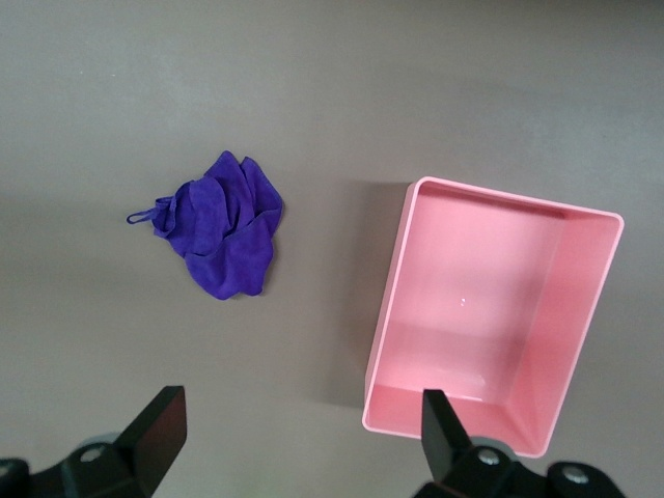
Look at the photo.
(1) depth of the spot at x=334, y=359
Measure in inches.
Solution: 23.4 in.
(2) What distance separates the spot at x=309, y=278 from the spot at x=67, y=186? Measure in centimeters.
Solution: 35.4 cm.
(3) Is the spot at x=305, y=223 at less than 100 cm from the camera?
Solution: Yep.
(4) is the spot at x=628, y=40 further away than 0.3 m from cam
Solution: Yep.
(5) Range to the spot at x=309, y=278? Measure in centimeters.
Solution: 56.9 cm.
